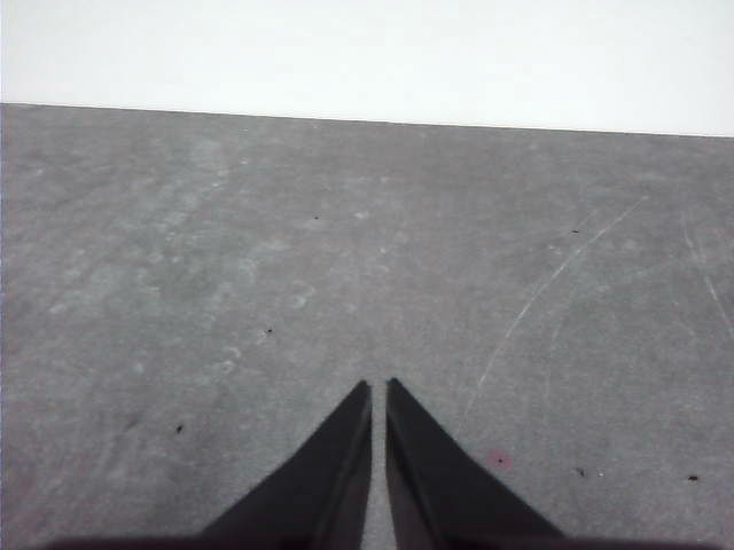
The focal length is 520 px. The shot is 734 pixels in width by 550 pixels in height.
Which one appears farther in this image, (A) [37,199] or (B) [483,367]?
(A) [37,199]

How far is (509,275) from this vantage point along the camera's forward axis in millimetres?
390

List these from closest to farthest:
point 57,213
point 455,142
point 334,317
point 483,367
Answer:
point 483,367
point 334,317
point 57,213
point 455,142

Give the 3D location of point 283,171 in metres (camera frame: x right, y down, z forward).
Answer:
(-0.098, -0.108, 0.547)

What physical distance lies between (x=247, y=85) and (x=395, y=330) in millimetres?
491

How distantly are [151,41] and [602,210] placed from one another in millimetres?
581

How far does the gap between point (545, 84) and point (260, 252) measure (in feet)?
1.505

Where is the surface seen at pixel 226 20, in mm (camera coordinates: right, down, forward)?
(-186, -316, 646)

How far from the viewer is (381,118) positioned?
27.51 inches

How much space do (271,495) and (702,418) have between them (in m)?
0.282

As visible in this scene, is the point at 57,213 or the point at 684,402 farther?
the point at 57,213

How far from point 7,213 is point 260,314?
27.6 cm

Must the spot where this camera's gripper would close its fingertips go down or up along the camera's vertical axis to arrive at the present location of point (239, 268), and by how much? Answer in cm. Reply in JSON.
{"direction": "up", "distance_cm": 3.3}

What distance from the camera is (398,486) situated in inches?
3.98

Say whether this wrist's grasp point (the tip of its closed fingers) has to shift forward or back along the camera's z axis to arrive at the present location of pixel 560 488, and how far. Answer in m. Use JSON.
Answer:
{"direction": "forward", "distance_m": 0.117}

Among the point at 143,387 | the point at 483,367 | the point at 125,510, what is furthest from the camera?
the point at 483,367

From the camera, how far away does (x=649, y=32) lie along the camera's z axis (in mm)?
623

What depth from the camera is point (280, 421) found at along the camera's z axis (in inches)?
10.50

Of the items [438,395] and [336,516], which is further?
[438,395]

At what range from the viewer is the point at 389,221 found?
45.7cm

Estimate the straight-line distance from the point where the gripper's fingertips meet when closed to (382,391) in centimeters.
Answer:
16.8

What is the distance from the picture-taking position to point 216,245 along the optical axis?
1.355 feet

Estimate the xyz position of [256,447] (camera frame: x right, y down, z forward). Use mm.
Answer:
(-58, 85, 253)

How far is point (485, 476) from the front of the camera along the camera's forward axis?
3.16 inches

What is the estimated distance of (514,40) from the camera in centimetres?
63.8

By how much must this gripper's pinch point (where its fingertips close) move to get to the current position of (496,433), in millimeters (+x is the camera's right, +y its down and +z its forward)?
(60, 52, 142)
